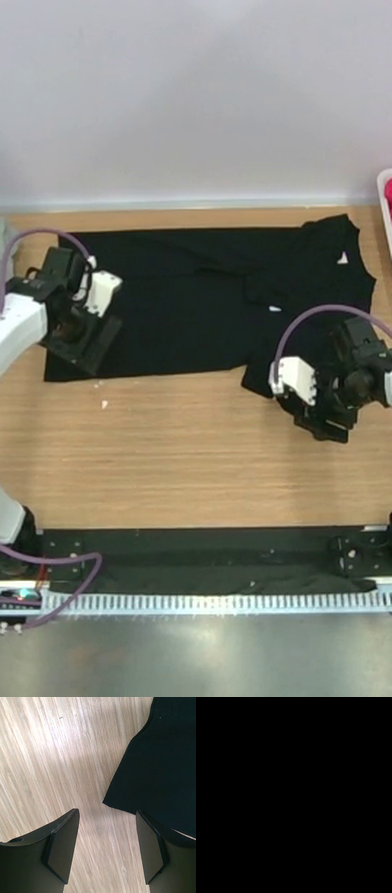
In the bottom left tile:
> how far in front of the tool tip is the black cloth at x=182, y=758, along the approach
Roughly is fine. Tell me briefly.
Estimated 5 centimetres.
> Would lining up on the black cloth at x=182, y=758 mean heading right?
yep
